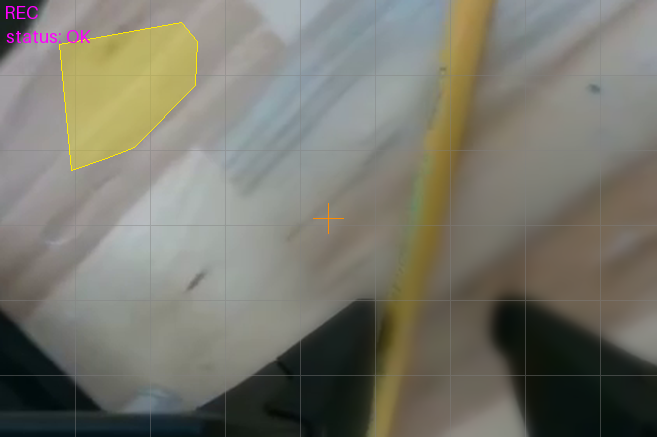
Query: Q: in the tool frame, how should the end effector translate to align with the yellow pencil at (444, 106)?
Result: 0.3cm to the left, then 4.7cm up
